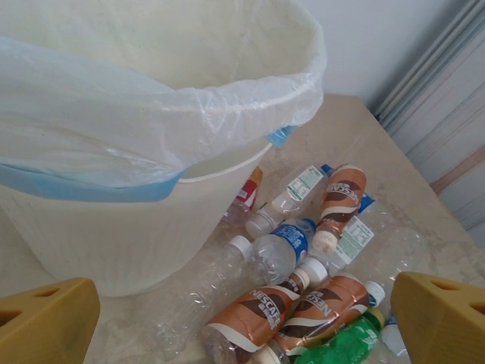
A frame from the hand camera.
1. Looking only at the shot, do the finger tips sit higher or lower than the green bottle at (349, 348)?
Higher.
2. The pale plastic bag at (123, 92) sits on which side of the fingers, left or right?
left
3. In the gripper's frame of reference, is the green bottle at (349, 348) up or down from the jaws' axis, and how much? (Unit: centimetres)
down 24.2
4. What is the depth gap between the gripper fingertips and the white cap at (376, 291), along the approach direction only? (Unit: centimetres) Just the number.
22.9
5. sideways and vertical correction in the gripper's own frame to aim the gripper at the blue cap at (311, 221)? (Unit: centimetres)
right 10.9 / down 19.1
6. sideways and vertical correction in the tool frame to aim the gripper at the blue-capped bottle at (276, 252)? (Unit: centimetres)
right 4.4 / down 16.7
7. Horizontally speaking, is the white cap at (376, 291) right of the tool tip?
Yes.
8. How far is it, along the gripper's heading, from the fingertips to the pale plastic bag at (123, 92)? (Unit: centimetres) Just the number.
4.2
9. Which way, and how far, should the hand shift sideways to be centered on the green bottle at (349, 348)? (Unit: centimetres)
right 12.2
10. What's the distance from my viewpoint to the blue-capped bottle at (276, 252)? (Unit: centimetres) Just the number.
36.4
